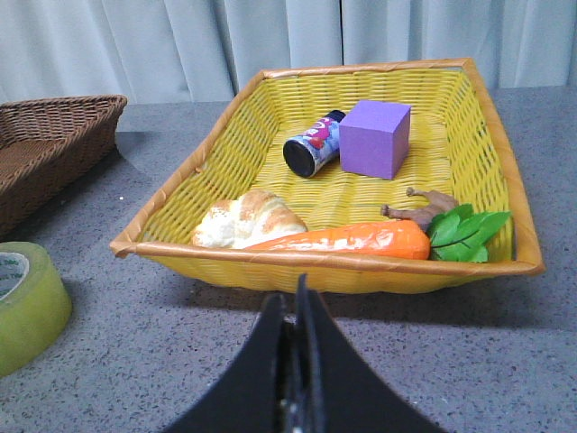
Pick the farther one: the surface at x=120, y=123 or the surface at x=127, y=202.

The surface at x=120, y=123.

How long would a straight line from the surface at x=120, y=123 to the surface at x=422, y=164 be? Round it.

52 cm.

depth of the surface at x=14, y=49
Round it.

84 cm.

What depth does the camera see the surface at x=422, y=164 at? Round it.

49 cm.

Report the depth value at the surface at x=213, y=207. Round it.

38 cm.

Could you estimate how far the surface at x=440, y=138 is from the camera? Round it.

53 cm.

Find the distance between the surface at x=413, y=361 and the camera. Round it.

29 cm.

